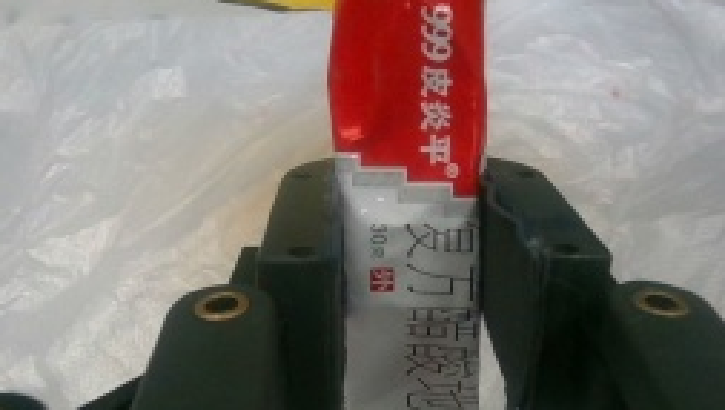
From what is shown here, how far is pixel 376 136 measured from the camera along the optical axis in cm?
8.9

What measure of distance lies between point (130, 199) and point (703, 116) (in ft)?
0.655

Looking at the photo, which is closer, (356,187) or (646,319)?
(646,319)

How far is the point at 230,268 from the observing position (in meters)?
0.190

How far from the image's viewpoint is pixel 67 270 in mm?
188

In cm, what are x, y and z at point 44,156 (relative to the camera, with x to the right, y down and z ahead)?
(-11.0, -1.7, 21.8)

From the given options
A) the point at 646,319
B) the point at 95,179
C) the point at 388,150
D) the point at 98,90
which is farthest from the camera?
the point at 98,90

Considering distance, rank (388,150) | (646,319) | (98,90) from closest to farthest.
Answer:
1. (646,319)
2. (388,150)
3. (98,90)

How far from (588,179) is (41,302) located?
17.6 centimetres

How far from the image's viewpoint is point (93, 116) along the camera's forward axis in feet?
0.757

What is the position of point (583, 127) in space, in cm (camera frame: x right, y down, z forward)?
(8.0, -2.8, 22.6)

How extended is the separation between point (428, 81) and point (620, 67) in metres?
0.187

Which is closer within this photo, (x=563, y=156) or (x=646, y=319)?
(x=646, y=319)

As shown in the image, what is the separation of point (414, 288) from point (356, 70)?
0.111 ft

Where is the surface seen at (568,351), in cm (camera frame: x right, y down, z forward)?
(2.6, 1.8, 7.6)

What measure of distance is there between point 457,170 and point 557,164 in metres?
0.136

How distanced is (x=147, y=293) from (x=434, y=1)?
0.134 meters

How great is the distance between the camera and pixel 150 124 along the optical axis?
22.7 cm

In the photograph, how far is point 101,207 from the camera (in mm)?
203

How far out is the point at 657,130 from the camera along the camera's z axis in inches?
8.62

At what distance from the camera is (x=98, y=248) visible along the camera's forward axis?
193mm

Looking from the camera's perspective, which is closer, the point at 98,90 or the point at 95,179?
the point at 95,179

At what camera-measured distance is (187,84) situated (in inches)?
9.52
